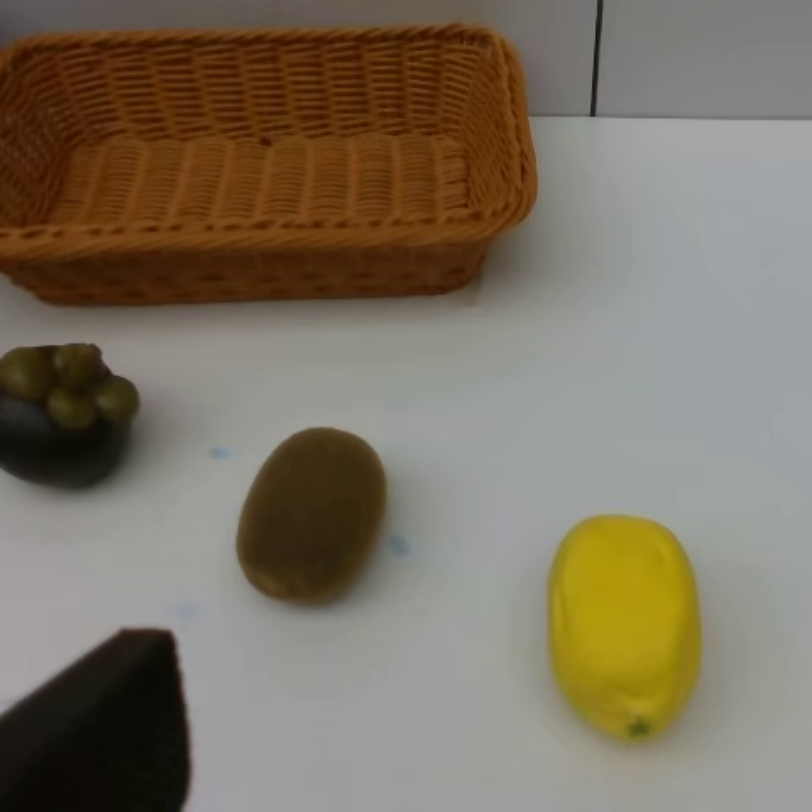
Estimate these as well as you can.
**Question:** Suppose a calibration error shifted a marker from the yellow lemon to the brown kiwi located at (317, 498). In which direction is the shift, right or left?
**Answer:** left

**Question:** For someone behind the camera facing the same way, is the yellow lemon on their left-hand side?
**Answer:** no

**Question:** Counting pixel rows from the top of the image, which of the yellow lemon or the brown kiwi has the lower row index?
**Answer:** the brown kiwi

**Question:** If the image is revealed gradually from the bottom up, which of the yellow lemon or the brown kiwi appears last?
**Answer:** the brown kiwi

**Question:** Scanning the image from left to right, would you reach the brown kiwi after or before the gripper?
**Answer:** before

